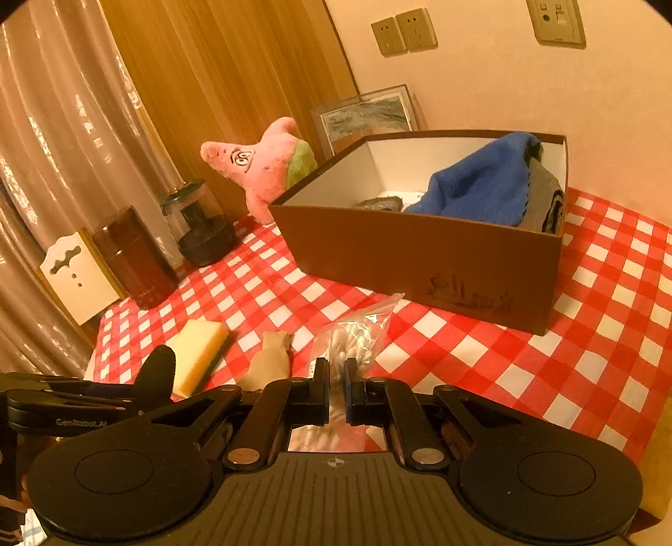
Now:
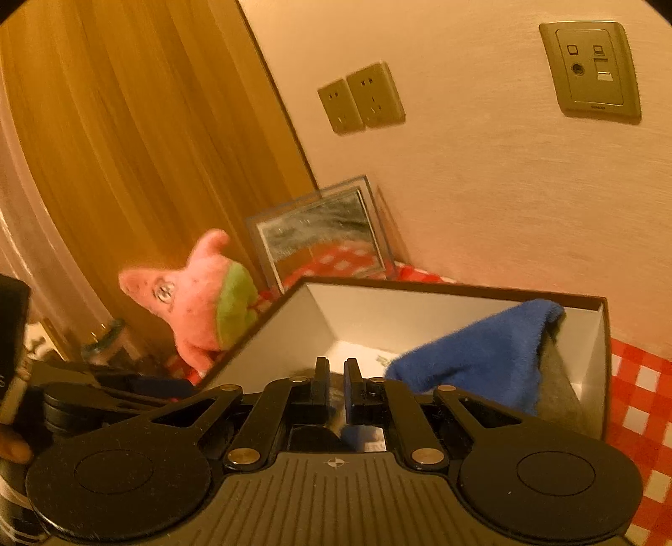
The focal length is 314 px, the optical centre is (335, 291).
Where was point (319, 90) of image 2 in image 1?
[372, 24]
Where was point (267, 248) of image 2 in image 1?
[327, 131]
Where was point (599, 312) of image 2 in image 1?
[563, 146]
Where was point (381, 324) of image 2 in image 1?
[421, 167]
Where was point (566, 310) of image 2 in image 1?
[542, 143]
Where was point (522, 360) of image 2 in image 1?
[515, 154]
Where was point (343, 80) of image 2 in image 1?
[393, 18]
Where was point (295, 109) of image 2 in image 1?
[348, 38]
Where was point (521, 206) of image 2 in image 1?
[515, 100]
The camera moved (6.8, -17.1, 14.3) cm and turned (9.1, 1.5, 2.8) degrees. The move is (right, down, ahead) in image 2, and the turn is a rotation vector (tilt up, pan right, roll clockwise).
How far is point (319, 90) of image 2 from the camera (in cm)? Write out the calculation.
Match in image 1: (372, 24)
Lens distortion: too large to triangulate
Depth by eye ≈ 44.5 cm
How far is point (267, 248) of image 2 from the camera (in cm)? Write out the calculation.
Match in image 1: (327, 131)
Lens distortion: too large to triangulate
Depth by eye ≈ 52.1 cm
